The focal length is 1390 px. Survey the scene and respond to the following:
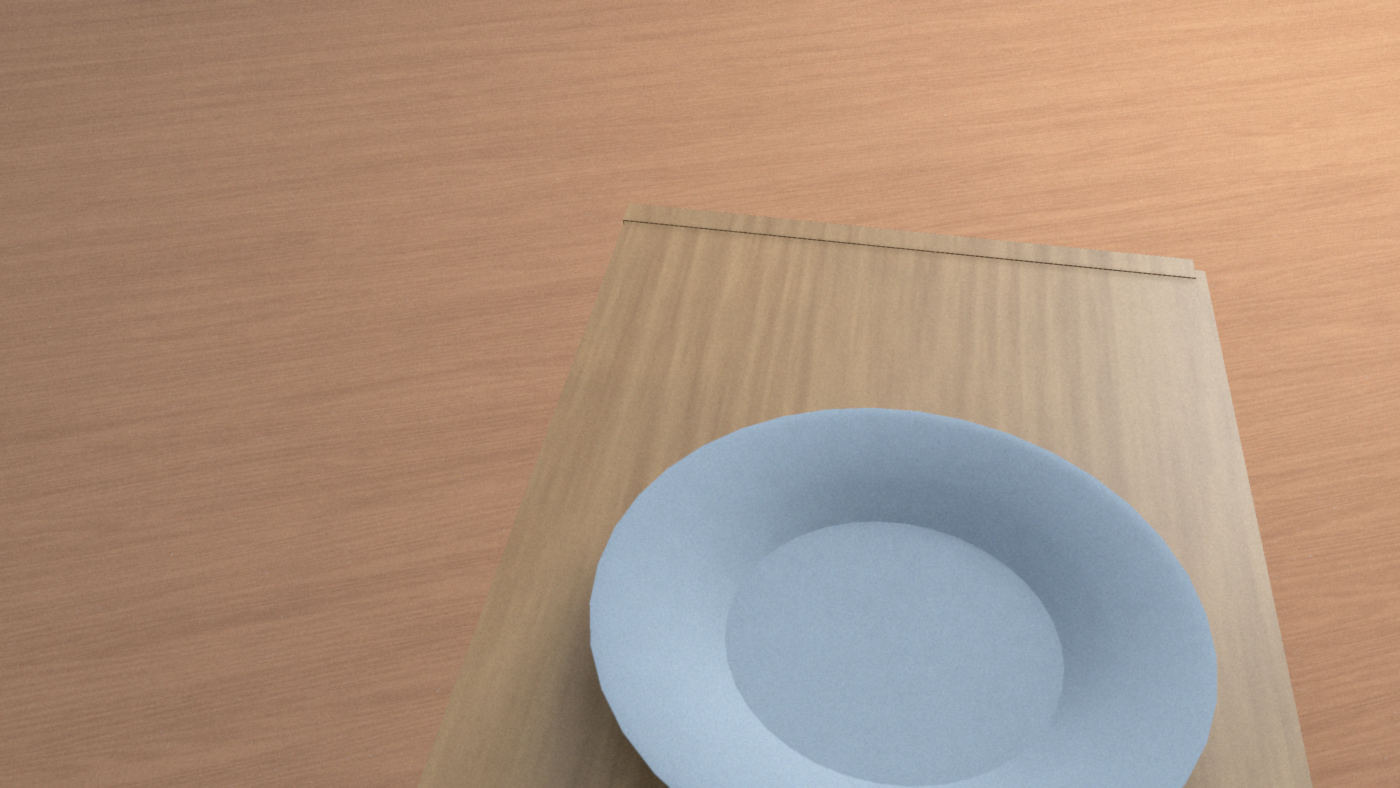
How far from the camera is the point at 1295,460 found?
1129mm

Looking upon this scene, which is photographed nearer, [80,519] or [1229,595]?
[1229,595]

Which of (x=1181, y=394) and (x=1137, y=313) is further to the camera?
(x=1137, y=313)

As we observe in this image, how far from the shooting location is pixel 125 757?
894 millimetres

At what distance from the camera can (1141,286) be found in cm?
45.2

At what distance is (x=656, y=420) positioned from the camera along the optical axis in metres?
0.398

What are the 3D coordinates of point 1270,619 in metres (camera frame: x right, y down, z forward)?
(0.142, 0.056, 0.344)

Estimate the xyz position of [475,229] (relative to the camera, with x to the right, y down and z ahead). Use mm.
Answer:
(-221, -162, 1368)

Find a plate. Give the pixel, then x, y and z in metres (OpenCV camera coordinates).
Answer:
(898, 616), at (0.048, 0.054, 0.338)

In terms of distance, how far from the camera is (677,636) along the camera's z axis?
32.4cm

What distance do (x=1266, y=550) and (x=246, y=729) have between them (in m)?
0.747

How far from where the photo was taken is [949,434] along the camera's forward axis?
373 mm

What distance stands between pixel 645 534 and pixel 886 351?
0.117 meters

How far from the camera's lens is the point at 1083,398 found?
1.340ft

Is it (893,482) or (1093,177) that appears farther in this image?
(1093,177)

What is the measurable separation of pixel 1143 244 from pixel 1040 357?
101.0 cm

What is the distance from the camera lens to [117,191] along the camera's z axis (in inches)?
55.53

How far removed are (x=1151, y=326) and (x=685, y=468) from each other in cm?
16.9
